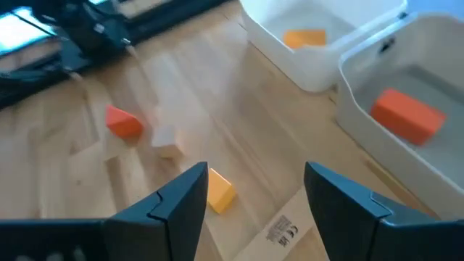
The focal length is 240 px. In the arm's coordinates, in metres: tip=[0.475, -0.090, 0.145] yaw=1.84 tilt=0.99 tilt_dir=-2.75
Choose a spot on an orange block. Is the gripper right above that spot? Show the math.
Orange block: pixel (413, 119)
Going straight down, the gripper lands at: (277, 239)
Gap right in the picture ≈ 0.153 m
Gap up in the picture ≈ 0.103 m
Picture right, in the arm's axes = (cos(yaw), sin(yaw)) = (cos(1.84), sin(1.84)) = (-0.266, 0.964)
Picture up, in the arm's axes = (-sin(yaw), cos(yaw)) = (-0.964, -0.266)
Move = gap right × picture right + gap up × picture up = 0.153 × (-0.266, 0.964) + 0.103 × (-0.964, -0.266) = (-0.140, 0.120) m
New position = tip + move = (0.475, -0.090) + (-0.140, 0.120) = (0.335, 0.030) m
Length of the move = √((-0.140)² + 0.120²) = 0.184 m
Lined up (within 0.02 m)? 0.184 ≥ 0.02, so no
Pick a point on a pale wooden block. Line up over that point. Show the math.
Pale wooden block: pixel (164, 142)
Going straight down, the gripper lands at: (277, 239)
Gap right in the picture ≈ -0.120 m
Gap up in the picture ≈ 0.104 m
Picture right, in the arm's axes = (cos(yaw), sin(yaw)) = (cos(1.84), sin(1.84)) = (-0.266, 0.964)
Picture up, in the arm's axes = (-sin(yaw), cos(yaw)) = (-0.964, -0.266)
Move = gap right × picture right + gap up × picture up = -0.120 × (-0.266, 0.964) + 0.104 × (-0.964, -0.266) = (-0.068, -0.143) m
New position = tip + move = (0.475, -0.090) + (-0.068, -0.143) = (0.407, -0.233) m
Length of the move = √((-0.068)² + (-0.143)²) = 0.158 m
Already lined up (within 0.02 m)? 0.158 ≥ 0.02, so no
